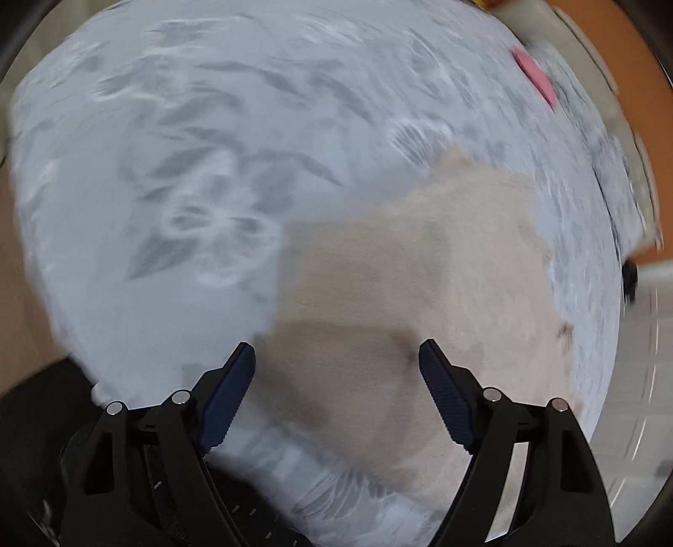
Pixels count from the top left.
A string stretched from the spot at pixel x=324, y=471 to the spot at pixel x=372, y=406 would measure five centimetres.
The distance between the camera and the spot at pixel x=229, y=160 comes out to thirteen centimetres.
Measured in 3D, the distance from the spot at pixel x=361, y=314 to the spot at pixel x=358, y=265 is three centimetres.
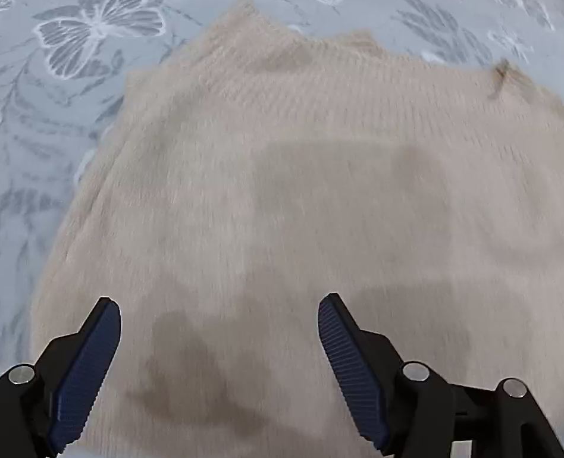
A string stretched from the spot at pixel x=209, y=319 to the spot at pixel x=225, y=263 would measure three centimetres.
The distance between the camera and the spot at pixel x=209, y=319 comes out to sixteen centimetres.
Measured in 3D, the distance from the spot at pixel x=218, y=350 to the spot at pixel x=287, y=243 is six centimetres.
